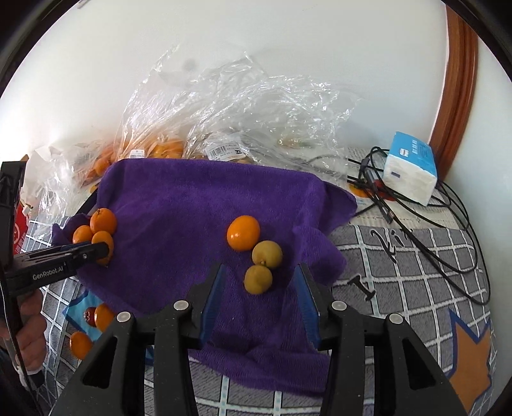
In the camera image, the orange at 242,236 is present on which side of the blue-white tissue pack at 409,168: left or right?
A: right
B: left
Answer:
B
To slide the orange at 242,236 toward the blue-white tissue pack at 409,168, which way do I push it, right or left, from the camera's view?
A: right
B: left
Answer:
A
